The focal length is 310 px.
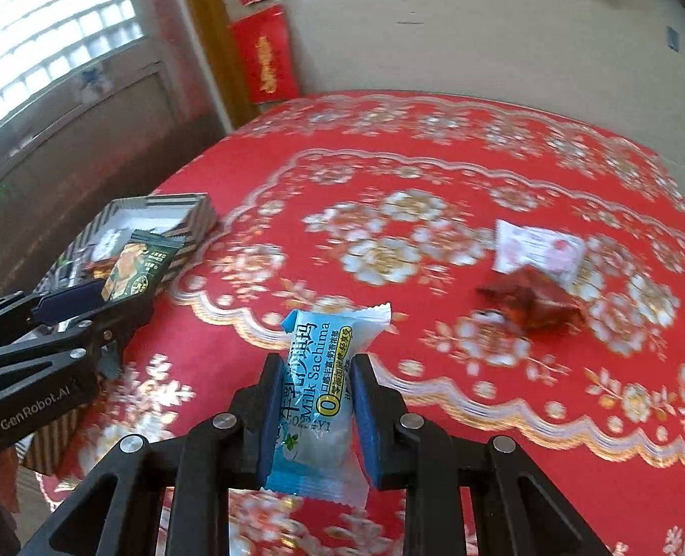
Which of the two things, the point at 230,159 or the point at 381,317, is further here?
the point at 230,159

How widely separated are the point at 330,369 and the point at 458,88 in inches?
24.66

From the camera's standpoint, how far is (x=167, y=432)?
164mm

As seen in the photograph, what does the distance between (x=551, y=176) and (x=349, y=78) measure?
0.50 metres

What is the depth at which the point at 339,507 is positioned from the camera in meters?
0.13

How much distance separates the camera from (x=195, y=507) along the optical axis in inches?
1.71

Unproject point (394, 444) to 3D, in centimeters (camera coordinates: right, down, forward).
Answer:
(1.4, 4.3, 7.1)

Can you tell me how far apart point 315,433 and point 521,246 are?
194 mm

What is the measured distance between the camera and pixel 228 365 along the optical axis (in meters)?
0.20

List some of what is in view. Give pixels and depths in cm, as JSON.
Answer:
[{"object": "box", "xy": [199, 213], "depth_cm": 28.8}, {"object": "white-pink packet", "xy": [538, 251], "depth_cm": 19.5}, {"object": "light blue Milk Sachima packet", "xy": [320, 394], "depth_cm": 10.4}, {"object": "flowered tablecloth", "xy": [420, 163], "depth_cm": 33.5}, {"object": "red-brown wrapped snack", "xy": [528, 304], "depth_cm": 16.4}]

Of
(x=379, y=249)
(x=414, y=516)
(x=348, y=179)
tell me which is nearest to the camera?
(x=414, y=516)

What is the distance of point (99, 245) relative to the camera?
313 millimetres

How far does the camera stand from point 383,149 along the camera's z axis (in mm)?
371

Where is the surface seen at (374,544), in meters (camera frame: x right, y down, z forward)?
(0.020, 0.132, 0.111)

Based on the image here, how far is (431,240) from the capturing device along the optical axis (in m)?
0.25

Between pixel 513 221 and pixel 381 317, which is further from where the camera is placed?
pixel 513 221

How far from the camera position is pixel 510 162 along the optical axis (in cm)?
31.7

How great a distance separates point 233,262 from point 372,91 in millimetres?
521
